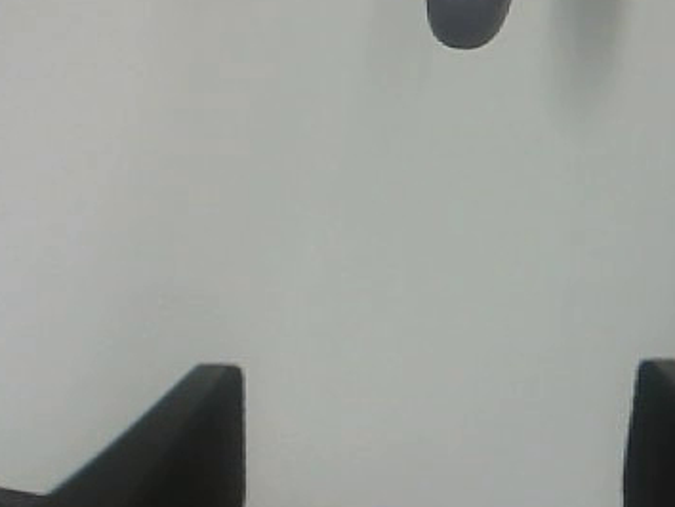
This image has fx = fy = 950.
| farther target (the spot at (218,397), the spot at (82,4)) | the spot at (82,4) |
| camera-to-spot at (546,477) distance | 40.2 cm |
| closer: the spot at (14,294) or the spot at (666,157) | the spot at (666,157) |
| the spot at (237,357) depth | 43.9 cm |
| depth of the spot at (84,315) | 45.8 cm |
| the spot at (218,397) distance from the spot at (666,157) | 33.8 cm |
